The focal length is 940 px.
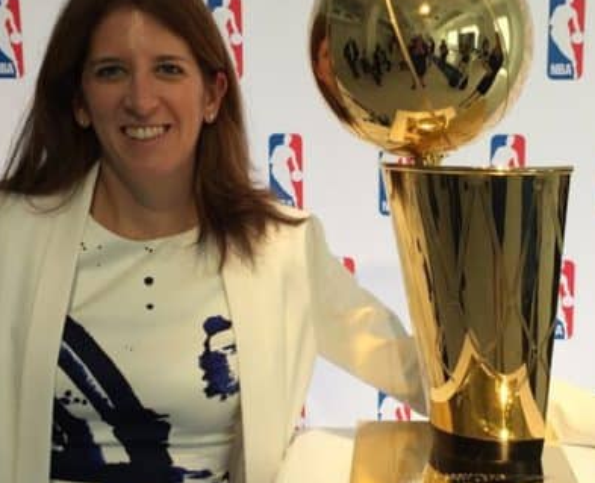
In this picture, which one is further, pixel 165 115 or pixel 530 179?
pixel 165 115

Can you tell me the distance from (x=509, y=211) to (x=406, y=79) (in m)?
0.12

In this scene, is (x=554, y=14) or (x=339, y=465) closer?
(x=339, y=465)

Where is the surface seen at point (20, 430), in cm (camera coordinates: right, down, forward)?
(-26, 18, 90)

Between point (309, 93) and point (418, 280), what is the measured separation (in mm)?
876

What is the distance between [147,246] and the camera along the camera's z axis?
0.94 meters

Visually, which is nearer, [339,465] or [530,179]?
[530,179]

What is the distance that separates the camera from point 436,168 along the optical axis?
68 cm

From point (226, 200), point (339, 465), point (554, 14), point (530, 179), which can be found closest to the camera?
point (530, 179)

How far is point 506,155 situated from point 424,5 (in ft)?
3.01

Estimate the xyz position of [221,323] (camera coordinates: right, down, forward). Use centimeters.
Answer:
(-7, 8, 92)

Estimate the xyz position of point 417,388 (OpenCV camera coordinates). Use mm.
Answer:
(114, 140, 889)

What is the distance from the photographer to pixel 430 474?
2.40 feet

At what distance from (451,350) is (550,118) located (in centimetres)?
89

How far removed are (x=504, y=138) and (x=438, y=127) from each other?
0.85 meters

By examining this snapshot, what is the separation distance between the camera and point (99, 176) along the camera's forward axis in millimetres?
983

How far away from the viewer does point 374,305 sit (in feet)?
3.07

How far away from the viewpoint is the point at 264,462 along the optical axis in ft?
2.92

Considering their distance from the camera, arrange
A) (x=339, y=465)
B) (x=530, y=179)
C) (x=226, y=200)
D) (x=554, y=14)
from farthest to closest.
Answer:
(x=554, y=14), (x=226, y=200), (x=339, y=465), (x=530, y=179)

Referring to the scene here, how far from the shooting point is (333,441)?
2.85 feet

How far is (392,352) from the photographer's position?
35.4 inches

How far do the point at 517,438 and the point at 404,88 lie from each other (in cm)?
29

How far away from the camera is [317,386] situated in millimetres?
1636
